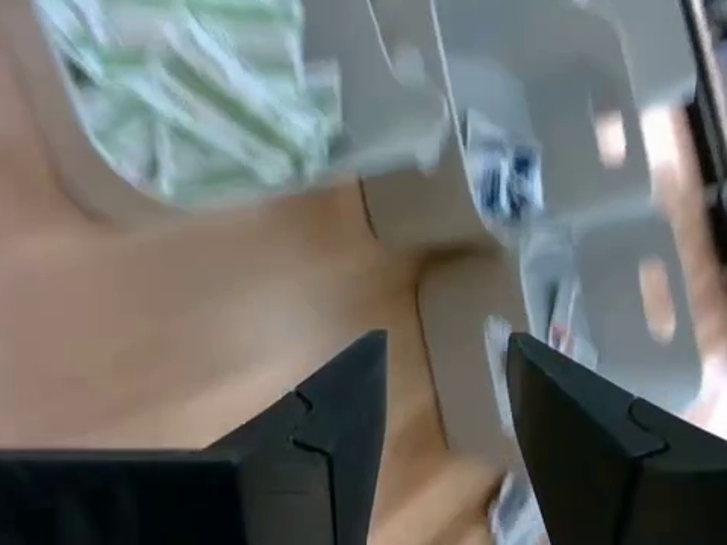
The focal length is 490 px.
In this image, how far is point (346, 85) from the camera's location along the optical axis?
9.55 inches

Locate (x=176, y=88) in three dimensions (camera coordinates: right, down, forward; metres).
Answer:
(-0.066, -0.065, 0.180)

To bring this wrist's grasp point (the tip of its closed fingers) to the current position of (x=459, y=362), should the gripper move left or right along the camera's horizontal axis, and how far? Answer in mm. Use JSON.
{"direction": "right", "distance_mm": 33}

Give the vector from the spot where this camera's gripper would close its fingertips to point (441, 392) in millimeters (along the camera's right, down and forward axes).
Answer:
(26, 50, 174)

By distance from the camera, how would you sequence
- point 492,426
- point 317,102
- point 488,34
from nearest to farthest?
point 317,102 → point 492,426 → point 488,34

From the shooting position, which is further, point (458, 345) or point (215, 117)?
point (458, 345)

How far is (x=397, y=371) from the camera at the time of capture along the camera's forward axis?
275 mm

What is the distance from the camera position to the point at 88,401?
18.8 cm

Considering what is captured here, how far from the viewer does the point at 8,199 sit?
183 millimetres

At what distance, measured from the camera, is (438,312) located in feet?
0.88

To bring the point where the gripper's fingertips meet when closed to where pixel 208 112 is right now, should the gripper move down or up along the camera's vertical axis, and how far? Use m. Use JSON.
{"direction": "up", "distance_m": 0.080}

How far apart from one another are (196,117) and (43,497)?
0.558ft

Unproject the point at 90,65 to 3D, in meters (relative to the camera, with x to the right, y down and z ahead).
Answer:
(-0.090, -0.068, 0.169)

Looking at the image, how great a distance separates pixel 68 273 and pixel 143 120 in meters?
0.06

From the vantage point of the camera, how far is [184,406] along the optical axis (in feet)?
0.68

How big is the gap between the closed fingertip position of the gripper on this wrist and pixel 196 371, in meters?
0.14

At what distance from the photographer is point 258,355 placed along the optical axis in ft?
0.75

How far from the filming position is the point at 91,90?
169mm

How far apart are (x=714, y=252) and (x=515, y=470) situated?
0.54 m

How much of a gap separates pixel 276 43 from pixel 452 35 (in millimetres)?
138

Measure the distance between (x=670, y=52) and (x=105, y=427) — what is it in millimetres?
496

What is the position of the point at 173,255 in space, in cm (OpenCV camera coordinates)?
(-7.9, -0.7, 21.3)

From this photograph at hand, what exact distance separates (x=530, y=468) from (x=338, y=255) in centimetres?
18.5

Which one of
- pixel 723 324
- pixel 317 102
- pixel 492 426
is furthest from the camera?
pixel 723 324

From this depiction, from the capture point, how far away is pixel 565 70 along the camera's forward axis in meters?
0.35

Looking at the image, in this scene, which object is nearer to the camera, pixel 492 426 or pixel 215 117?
pixel 215 117

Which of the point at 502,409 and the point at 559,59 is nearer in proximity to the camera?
the point at 502,409
